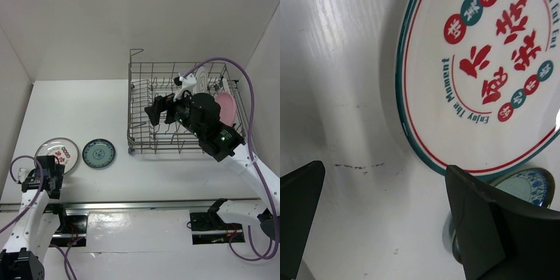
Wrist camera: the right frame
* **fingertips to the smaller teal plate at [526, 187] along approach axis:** 5.4 cm
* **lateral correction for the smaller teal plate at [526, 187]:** Right
